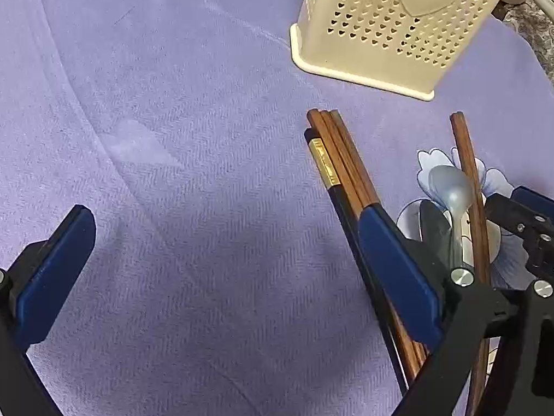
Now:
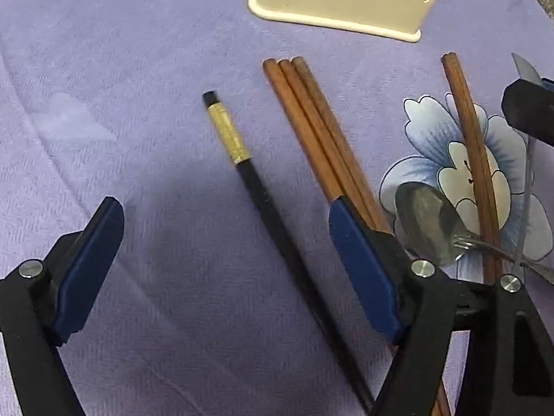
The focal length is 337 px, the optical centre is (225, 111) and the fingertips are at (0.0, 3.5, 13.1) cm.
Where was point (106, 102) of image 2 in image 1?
[173, 133]
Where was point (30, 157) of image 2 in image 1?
[101, 175]
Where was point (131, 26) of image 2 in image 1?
[191, 65]
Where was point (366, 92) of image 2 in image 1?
[388, 144]
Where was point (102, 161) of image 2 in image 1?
[171, 185]
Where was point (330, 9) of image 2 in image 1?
[362, 68]
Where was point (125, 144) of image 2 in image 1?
[191, 171]
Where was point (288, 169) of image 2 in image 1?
[326, 203]
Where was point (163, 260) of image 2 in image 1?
[224, 271]
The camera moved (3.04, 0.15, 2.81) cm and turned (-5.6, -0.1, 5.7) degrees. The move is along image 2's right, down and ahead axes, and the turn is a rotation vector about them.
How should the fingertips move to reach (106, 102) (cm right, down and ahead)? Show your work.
Same point in image 1: (173, 133)
Lens distortion: small
With the camera's turn undone = (173, 133) rotated by (5.6, 0.1, -5.7) degrees = (175, 105)
Disparity in x = 175 - 106 = 69 px
Pixels from centre = 175 - 225 = -50 px
Depth = (focal length * move right - pixels from centre * move ahead) / disparity = (337 * 3.04 - (-50) * 2.81) / 69 = (1024.48 - (-140.5)) / 69 = 1164.98 / 69 = 16.9 cm
Right of the camera ~ -6.2 cm
Down from the camera ~ -0.5 cm
Offset = (right, down, depth) - fingertips = (-6.2, -0.5, 16.9) - (0.0, 3.5, 13.1) = (-6.2, -4.0, 3.8) cm
Would the fingertips close on that exact spot? no
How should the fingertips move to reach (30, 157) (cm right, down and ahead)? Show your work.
Same point in image 1: (101, 175)
Lens distortion: too large to triangulate
Depth ~ 13.7 cm
Right of the camera ~ -9.1 cm
Down from the camera ~ 2.1 cm
Offset = (right, down, depth) - fingertips = (-9.1, 2.1, 13.7) - (0.0, 3.5, 13.1) = (-9.1, -1.4, 0.6) cm
Would the fingertips close on that exact spot? no
